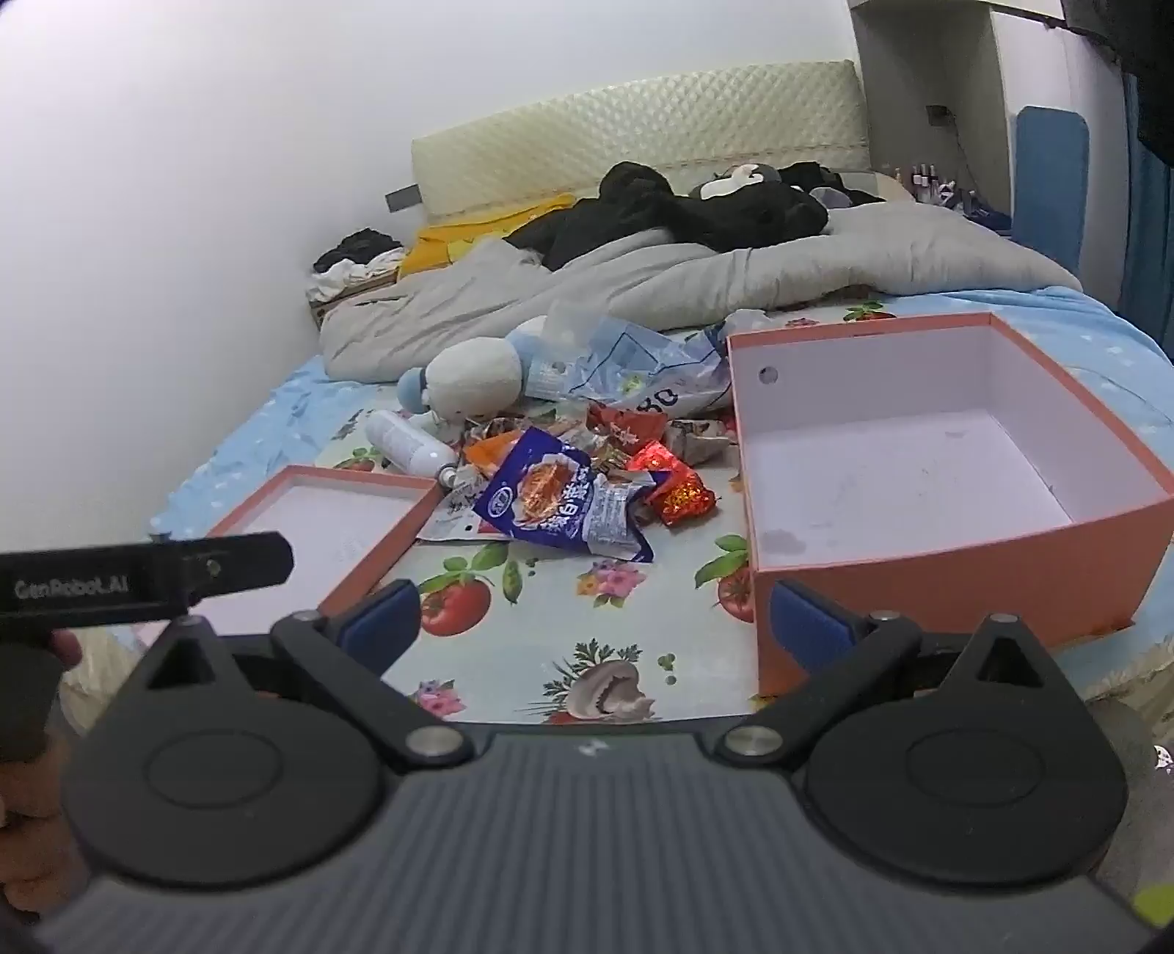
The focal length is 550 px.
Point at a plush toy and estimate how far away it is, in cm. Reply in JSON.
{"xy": [478, 376], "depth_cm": 68.3}
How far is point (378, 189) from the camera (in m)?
2.095
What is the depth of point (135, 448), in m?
1.157
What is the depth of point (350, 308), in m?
1.291
